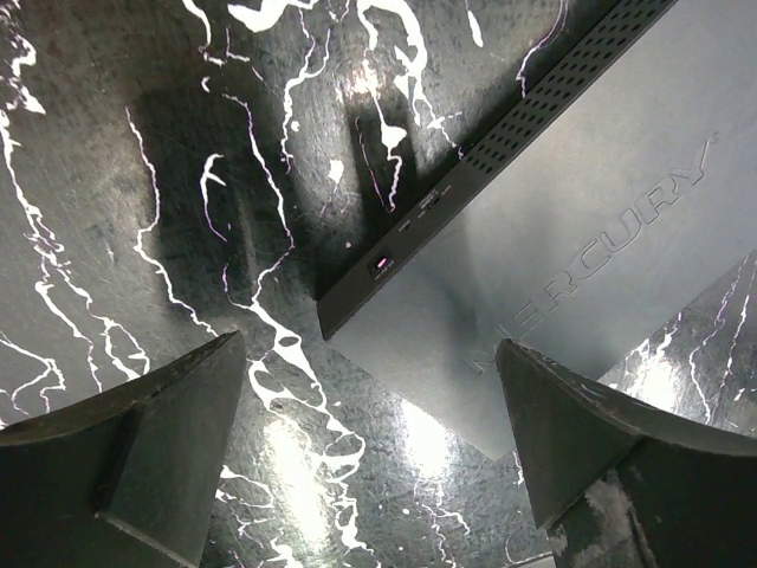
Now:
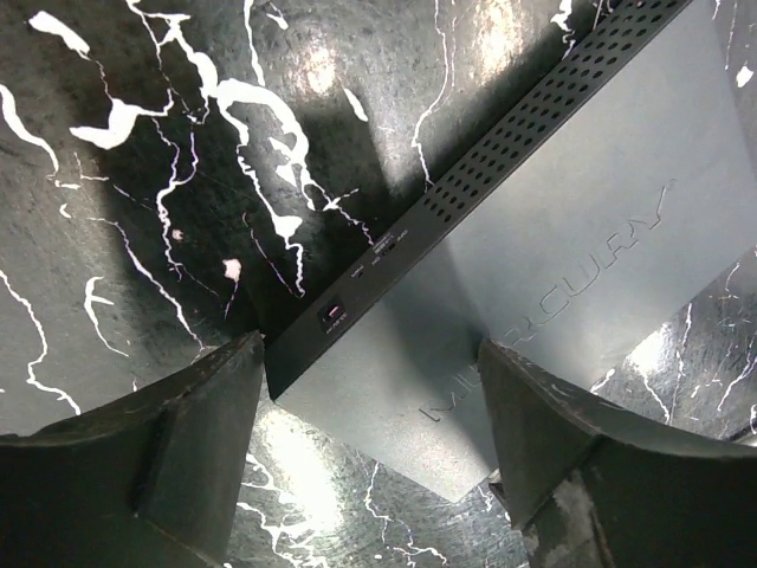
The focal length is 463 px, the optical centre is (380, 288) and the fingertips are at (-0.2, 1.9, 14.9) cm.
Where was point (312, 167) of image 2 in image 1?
[426, 83]
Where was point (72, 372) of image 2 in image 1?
[174, 247]
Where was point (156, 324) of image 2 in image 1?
[257, 213]
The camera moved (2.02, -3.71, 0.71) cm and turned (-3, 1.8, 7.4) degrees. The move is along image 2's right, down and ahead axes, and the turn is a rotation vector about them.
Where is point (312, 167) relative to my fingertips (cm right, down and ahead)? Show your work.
Same point in image 1: (426, 83)
Lens distortion: small
With the camera's turn undone = (426, 83) rotated by (3, -1.8, -7.4) degrees = (383, 50)
Disparity in y = 50 - 167 = -117 px
Pixels from centre = 50 - 288 = -238 px
Depth = (focal length * move down - pixels from centre * move ahead) / disparity = (463 * (-3.71) - (-238) * 0.71) / (-117) = (-1717.73 - (-168.98)) / (-117) = -1548.75 / (-117) = 13.2 cm
Right of the camera = (x - centre x) * depth / focal length = (312 - 380) * 13.2 / 463 = -1.9 cm
Down from the camera = (y - centre y) * depth / focal length = (167 - 288) * 13.2 / 463 = -3.4 cm
From the fingertips = (right, down, depth) - fingertips = (-1.9, -3.4, 13.2) - (-0.2, 1.9, 14.9) = (-1.7, -5.3, -1.7) cm
Between the fingers? no
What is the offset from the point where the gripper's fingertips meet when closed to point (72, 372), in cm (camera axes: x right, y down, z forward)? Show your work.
Same point in image 1: (174, 247)
Lens distortion: small
With the camera's turn undone = (174, 247) rotated by (3, -1.8, -7.4) degrees = (150, 250)
Disparity in y = 250 - 372 = -122 px
Pixels from centre = 250 - 288 = -38 px
Depth = (focal length * move down - pixels from centre * move ahead) / disparity = (463 * (-3.71) - (-38) * 0.71) / (-122) = (-1717.73 - (-26.98)) / (-122) = -1690.75 / (-122) = 13.9 cm
Right of the camera: about -9.4 cm
Down from the camera: about 2.6 cm
From the fingertips = (right, down, depth) - fingertips = (-9.4, 2.6, 13.9) - (-0.2, 1.9, 14.9) = (-9.2, 0.7, -1.0) cm
Between the fingers? no
